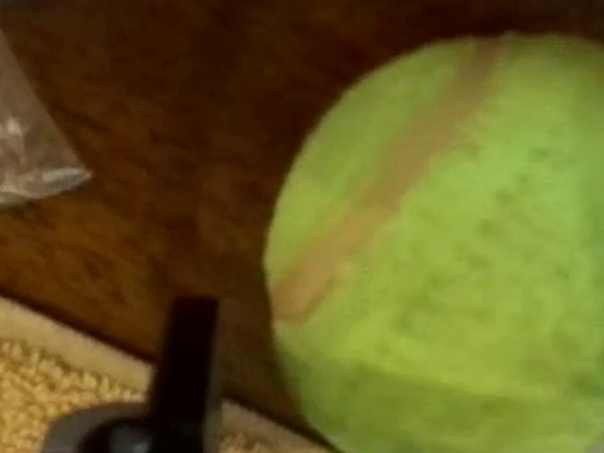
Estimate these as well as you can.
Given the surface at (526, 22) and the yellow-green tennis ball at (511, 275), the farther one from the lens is the surface at (526, 22).
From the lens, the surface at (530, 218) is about 137mm away.
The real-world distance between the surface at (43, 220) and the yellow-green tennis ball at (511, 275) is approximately 73mm.
